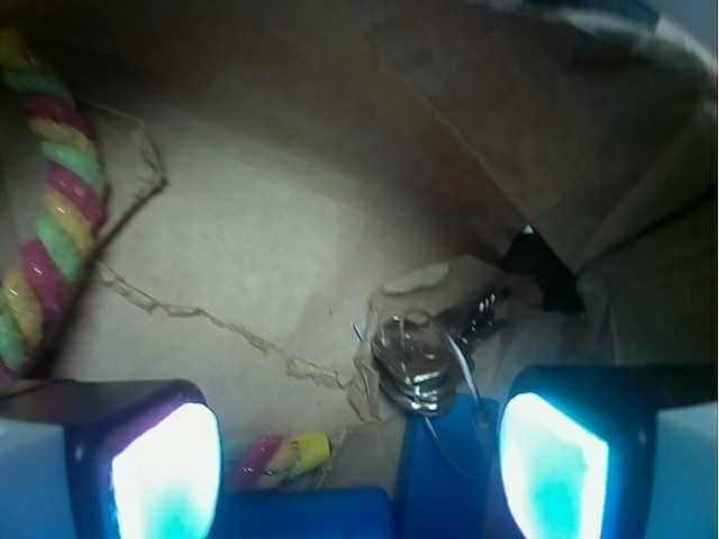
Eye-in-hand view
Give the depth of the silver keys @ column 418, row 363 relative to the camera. approximately 12.9 centimeters
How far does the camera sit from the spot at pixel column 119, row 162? approximately 13.3 centimeters
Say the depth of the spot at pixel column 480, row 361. approximately 13.9 centimeters
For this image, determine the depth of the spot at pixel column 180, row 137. approximately 14.1 centimeters
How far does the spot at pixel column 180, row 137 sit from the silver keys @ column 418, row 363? approximately 12.3 centimeters
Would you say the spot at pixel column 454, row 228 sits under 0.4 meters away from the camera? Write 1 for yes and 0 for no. 1
